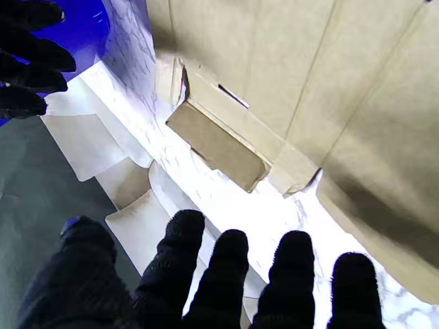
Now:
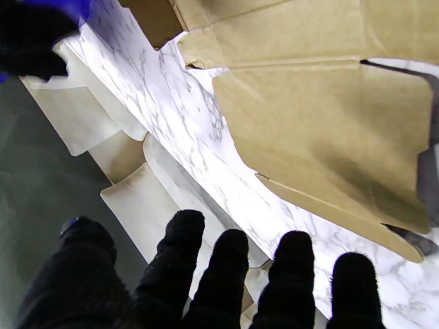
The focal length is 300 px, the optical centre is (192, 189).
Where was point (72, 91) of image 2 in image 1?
[82, 118]
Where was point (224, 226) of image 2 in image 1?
hidden
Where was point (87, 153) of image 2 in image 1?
[94, 178]
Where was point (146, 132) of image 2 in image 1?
[152, 159]
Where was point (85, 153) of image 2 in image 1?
[92, 178]
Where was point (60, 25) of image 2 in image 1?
moved
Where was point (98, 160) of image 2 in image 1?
[105, 186]
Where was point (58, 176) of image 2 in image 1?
[65, 200]
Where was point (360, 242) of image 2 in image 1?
hidden
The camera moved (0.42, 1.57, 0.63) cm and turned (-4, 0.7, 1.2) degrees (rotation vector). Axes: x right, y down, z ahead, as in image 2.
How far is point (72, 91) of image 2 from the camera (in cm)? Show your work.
Match in image 1: (82, 118)
Lens distortion: small
Without the rotation = (82, 118) rotated by (4, -0.7, -1.2) degrees = (74, 98)
Disparity in y = 98 - 91 = 7 px, too small to triangulate
Depth by eye ≈ 85.2 cm
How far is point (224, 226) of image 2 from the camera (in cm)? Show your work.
Match in image 1: hidden, so can't triangulate
Depth by eye ≈ 72.0 cm
